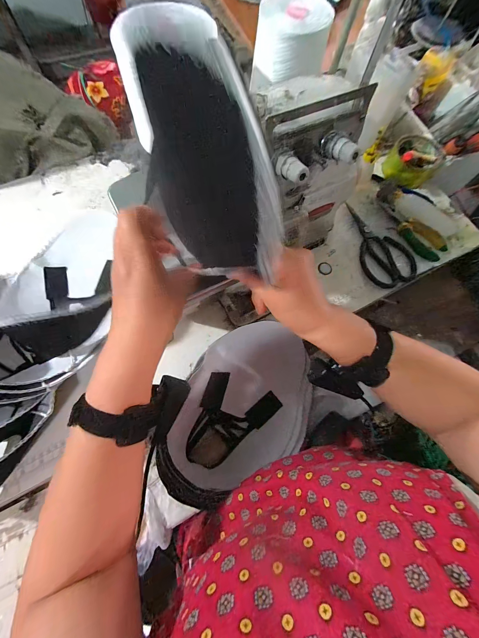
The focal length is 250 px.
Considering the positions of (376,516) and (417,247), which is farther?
(417,247)

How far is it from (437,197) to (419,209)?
79 millimetres

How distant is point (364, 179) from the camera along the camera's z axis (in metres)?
0.478

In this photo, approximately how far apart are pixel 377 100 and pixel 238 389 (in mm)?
556

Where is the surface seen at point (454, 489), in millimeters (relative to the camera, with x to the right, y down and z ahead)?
(174, 139, 201)

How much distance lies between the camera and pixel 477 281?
50.4 centimetres

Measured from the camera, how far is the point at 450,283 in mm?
531

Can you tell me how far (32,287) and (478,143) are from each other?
0.782 metres

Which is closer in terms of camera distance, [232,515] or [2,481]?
[232,515]

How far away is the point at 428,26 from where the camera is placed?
58.4cm

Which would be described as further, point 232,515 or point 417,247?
point 417,247

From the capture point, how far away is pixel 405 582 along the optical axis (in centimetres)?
15.1

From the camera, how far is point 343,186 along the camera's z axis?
360 millimetres

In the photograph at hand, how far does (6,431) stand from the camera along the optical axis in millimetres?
341

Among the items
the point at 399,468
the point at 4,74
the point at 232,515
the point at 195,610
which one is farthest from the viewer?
the point at 4,74

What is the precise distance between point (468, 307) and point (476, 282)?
5.3 centimetres

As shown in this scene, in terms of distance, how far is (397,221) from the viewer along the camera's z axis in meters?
0.472

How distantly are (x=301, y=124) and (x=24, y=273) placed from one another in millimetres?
441

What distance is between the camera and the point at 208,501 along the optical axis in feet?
0.973

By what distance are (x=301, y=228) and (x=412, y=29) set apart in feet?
2.325

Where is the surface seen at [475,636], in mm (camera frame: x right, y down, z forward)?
(117, 157, 122)

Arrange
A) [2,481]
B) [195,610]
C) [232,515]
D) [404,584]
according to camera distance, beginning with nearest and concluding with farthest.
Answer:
[404,584] → [195,610] → [232,515] → [2,481]

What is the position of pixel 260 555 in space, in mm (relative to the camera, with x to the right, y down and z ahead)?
(16, 181, 189)
